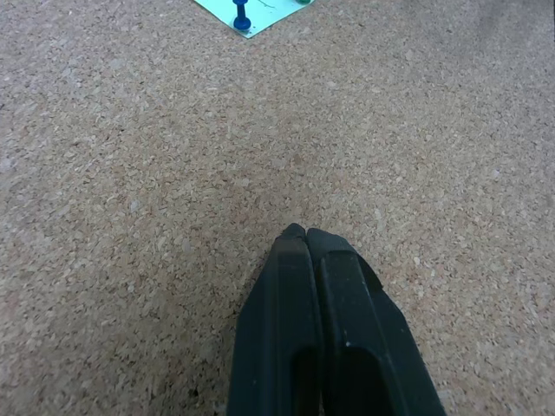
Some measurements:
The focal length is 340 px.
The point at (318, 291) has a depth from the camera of 6.9 cm.
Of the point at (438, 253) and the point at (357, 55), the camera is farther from the point at (357, 55).
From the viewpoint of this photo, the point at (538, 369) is 10.0 cm away.
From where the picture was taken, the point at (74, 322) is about 9.1 cm away.
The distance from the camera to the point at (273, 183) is 12.0 cm.
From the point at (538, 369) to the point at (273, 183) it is 9.8 cm.
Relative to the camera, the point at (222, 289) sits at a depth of 10.0 cm.
